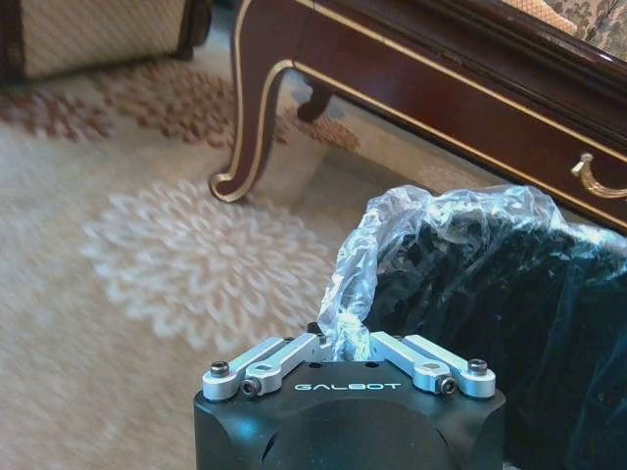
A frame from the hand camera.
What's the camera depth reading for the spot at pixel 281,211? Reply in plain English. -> 878 mm or so.
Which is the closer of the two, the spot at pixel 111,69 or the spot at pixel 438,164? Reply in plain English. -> The spot at pixel 111,69 is closer to the camera.
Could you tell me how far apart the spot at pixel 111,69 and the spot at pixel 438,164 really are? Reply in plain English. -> About 1249 mm apart.
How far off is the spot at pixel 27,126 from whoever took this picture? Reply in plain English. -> Around 763 mm.
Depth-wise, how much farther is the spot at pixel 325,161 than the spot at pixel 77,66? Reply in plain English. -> I'd say 268 mm.
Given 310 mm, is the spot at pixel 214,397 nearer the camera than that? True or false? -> true
